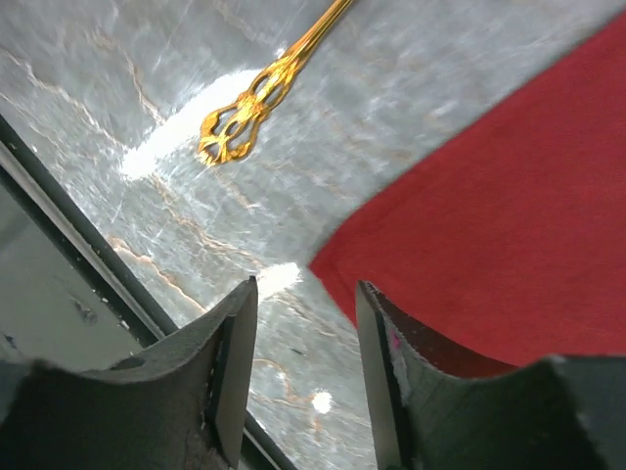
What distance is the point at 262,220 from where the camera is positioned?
0.637 feet

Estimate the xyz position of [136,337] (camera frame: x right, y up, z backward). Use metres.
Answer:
(-0.099, -0.057, -0.215)

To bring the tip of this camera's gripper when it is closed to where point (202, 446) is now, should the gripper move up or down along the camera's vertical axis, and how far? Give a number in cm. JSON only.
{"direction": "down", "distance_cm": 1.9}

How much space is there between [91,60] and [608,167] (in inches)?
9.78

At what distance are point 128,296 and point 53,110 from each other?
0.332ft

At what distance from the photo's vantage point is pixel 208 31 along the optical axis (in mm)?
172

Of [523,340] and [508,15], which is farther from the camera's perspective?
[523,340]

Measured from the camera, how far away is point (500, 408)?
0.142 feet

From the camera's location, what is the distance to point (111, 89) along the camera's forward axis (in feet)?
0.592

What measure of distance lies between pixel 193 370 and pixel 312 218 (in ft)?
0.427

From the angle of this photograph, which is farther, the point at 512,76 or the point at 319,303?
the point at 319,303

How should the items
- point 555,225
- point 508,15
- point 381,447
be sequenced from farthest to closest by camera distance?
point 555,225, point 508,15, point 381,447

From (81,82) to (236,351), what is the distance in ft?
0.519

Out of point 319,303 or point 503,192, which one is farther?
point 319,303

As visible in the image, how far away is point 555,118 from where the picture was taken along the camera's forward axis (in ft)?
0.569

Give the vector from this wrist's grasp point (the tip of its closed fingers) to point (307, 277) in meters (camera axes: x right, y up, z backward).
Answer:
(0.000, -0.001, -0.052)

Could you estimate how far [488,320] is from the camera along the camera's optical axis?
20.2 cm

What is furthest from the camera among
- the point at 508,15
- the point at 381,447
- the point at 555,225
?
the point at 555,225

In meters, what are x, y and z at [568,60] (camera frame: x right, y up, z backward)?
(0.114, 0.078, -0.167)

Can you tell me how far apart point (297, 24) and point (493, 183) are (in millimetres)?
117

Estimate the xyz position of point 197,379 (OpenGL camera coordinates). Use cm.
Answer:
(-2.1, -2.6, -6.9)

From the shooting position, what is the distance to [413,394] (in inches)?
2.64

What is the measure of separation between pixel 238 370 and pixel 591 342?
198 millimetres

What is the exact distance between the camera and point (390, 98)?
176 millimetres

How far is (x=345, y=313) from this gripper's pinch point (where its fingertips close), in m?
0.063

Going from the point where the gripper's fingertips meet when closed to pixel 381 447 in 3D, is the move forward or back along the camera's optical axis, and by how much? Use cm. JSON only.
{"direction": "back", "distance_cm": 5.1}

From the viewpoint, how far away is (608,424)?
0.031 m
